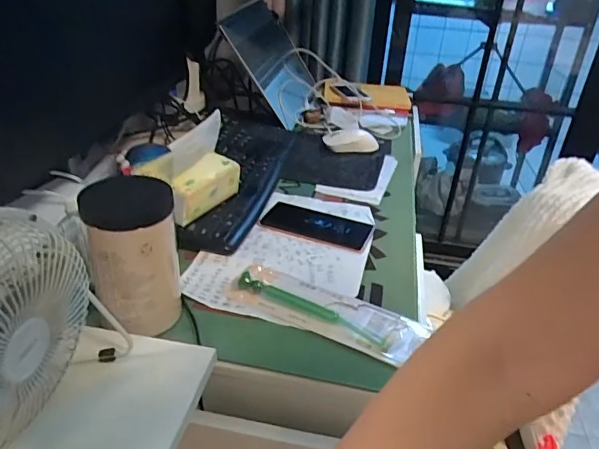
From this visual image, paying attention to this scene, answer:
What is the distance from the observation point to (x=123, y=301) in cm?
46.1

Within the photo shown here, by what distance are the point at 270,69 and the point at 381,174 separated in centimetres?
38.7

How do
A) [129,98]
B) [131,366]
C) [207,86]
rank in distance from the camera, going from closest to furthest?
[131,366] → [129,98] → [207,86]

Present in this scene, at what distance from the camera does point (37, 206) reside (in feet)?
1.987

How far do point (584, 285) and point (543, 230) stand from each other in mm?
485

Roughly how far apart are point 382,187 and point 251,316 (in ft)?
1.315

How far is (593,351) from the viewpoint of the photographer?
0.242 meters

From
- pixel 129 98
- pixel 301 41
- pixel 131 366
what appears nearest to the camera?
pixel 131 366

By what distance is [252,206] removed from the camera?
2.391 ft

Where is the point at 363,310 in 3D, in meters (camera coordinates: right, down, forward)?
(0.072, 0.097, 0.540)

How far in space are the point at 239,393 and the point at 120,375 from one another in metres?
0.113

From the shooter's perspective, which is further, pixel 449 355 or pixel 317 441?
pixel 317 441

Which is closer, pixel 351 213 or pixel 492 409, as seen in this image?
pixel 492 409

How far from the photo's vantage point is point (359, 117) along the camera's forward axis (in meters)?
1.124

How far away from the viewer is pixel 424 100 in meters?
1.640

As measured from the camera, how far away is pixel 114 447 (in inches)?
14.46

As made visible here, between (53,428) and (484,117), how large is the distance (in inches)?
62.86

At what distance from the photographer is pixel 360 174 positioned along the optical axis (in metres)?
0.885

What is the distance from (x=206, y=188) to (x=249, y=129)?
35.7cm

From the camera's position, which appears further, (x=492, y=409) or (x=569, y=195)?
(x=569, y=195)

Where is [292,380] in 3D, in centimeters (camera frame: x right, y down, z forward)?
(-0.7, 15.0, 46.1)

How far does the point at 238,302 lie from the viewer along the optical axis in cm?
54.6

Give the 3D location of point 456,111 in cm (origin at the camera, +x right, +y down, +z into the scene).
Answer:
(54.8, -39.3, 167.2)
